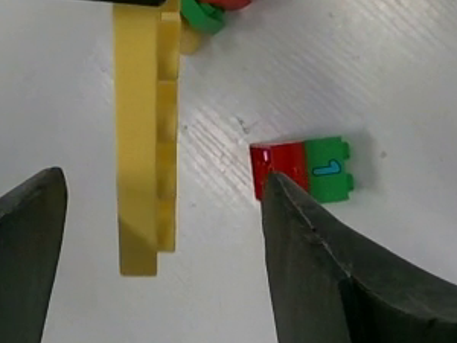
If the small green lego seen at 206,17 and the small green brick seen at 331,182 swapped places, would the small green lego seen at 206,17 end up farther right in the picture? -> Yes.
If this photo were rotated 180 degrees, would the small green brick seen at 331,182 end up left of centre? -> Yes.
